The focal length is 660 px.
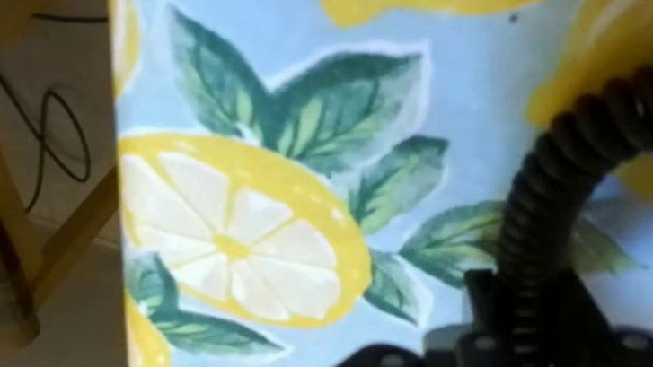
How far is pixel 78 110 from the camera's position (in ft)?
3.994

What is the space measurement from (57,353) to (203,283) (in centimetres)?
107.5

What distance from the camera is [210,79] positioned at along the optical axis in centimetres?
15.9

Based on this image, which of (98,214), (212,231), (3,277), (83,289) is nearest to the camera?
(212,231)

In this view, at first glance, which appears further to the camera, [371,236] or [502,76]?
[371,236]

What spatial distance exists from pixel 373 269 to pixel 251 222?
3.7 cm

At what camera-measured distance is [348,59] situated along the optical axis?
0.475 ft

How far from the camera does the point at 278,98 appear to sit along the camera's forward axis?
157 mm

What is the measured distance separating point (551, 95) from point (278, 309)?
0.116 meters

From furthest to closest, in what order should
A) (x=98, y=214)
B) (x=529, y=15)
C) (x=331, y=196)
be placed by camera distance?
(x=98, y=214)
(x=331, y=196)
(x=529, y=15)

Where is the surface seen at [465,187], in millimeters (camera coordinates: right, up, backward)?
(34, -1, -158)

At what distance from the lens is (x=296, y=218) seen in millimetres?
182

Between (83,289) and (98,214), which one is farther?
(83,289)

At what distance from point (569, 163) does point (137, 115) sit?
0.345 ft

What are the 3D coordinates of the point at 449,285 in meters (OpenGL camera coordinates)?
(0.035, -0.029, -0.182)

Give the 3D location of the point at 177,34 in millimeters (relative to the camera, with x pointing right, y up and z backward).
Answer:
(-32, 33, -153)

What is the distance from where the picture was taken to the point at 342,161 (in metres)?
0.165

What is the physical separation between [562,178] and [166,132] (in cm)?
9.9

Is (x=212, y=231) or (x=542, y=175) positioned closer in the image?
(x=542, y=175)

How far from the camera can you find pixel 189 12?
0.487 ft

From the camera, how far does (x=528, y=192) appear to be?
0.141 meters

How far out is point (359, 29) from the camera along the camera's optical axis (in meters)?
0.139

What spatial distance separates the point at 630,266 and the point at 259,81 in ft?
0.332
